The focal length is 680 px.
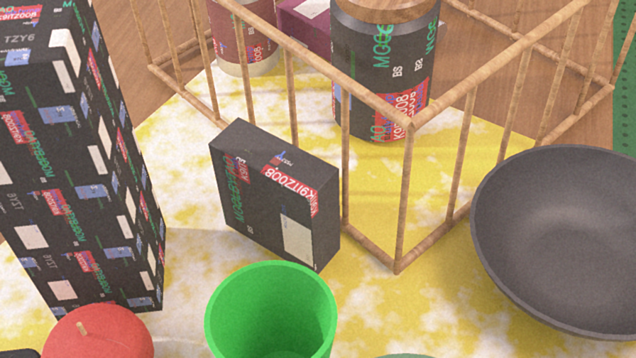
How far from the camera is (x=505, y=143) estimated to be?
17.78 inches

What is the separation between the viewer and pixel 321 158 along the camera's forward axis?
20.36 inches

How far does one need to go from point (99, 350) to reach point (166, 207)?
0.490 feet

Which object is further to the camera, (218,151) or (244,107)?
(244,107)

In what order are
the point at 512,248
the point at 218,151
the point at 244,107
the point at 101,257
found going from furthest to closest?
1. the point at 244,107
2. the point at 512,248
3. the point at 218,151
4. the point at 101,257

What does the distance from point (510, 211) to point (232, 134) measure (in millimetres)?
192

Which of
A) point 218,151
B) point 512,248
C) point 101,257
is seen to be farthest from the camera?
point 512,248

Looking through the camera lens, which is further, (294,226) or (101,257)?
(294,226)

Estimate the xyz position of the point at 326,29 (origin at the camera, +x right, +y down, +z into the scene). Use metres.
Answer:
(0.007, -0.125, 0.573)

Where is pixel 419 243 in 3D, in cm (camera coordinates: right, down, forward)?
(6.8, 4.3, 45.4)

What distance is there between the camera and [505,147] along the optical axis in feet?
1.490

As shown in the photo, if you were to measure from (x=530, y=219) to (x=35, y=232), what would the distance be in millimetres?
311

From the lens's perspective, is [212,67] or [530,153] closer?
[530,153]

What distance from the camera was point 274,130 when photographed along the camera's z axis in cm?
53.8

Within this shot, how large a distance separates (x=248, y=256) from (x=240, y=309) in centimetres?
9.2

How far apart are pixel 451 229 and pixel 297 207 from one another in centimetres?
12.6

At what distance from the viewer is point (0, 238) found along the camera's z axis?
0.481 metres

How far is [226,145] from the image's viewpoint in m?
0.414

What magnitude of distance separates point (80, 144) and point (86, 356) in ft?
0.379

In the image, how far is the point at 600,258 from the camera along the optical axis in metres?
0.445

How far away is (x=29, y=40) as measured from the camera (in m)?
0.290

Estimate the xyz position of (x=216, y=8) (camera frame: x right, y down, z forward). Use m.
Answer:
(-0.079, -0.133, 0.534)

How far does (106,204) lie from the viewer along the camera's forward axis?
352 mm
